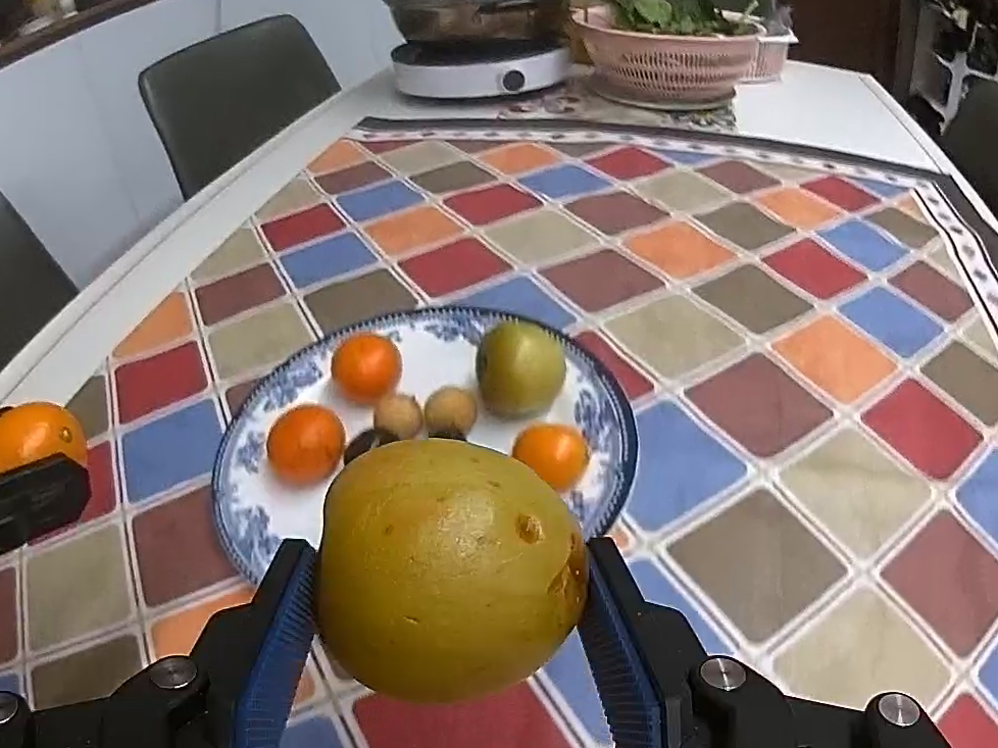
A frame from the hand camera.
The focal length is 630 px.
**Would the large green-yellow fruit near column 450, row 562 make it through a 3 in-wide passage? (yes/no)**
Yes.

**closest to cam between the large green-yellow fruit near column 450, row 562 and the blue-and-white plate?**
Of the large green-yellow fruit near column 450, row 562 and the blue-and-white plate, the one in front from the camera's view is the large green-yellow fruit.

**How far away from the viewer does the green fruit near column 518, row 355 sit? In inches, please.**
The green fruit near column 518, row 355 is at a depth of 12.3 in.

